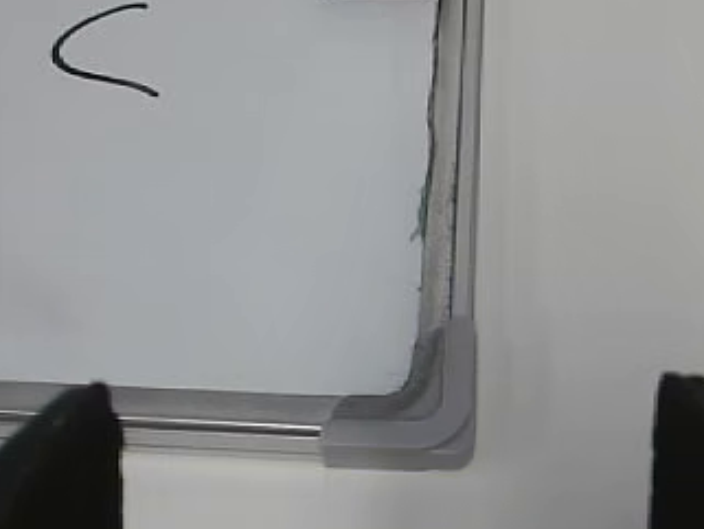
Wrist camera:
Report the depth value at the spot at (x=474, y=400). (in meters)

I'd estimate 0.344 meters.

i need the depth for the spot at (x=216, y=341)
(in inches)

About 14.4 inches from the camera.

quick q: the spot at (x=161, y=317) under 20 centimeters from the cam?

No.

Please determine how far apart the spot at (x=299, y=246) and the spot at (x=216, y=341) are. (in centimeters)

Roughly 4.6 centimeters.

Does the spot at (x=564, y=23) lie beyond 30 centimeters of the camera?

Yes.

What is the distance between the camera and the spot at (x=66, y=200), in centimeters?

40.6 centimeters from the camera.

